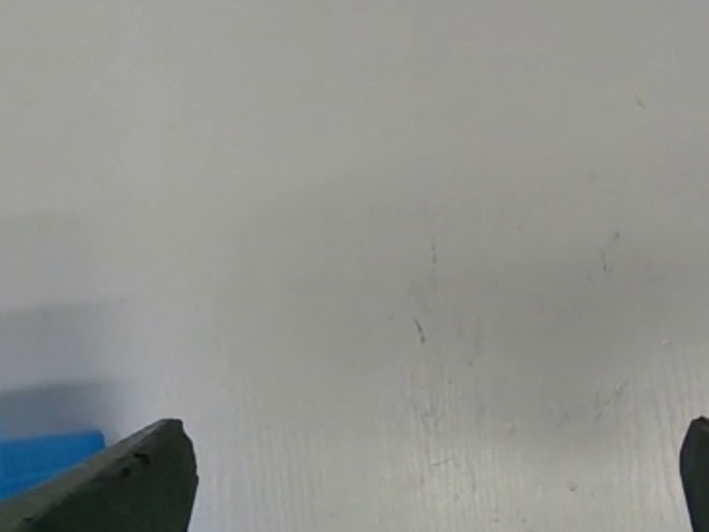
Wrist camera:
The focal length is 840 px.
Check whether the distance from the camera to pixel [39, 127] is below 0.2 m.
no
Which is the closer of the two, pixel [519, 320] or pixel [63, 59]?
pixel [519, 320]
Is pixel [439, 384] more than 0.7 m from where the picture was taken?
no
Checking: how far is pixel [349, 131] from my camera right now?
0.46 m
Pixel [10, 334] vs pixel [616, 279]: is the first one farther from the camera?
yes
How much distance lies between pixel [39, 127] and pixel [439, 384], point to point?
0.27 m
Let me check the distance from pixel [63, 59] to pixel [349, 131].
0.18 m
